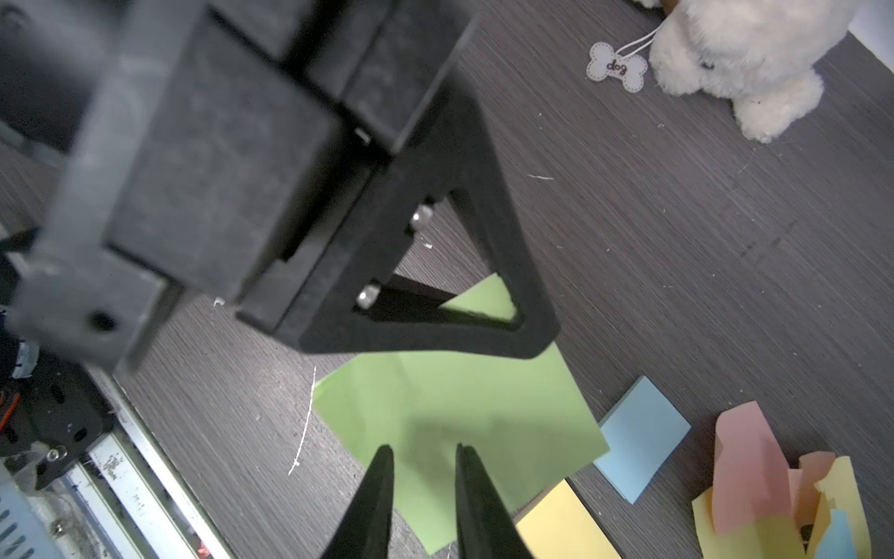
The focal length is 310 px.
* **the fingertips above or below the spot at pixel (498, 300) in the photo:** below
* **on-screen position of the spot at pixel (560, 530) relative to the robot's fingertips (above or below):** below
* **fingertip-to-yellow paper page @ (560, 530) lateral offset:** right: 9.6 centimeters
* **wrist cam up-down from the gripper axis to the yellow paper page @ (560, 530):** down: 17.2 centimeters
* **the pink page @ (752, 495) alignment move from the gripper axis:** right: 24.1 centimeters / down: 15.0 centimeters
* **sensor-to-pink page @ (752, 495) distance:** 23.5 centimeters
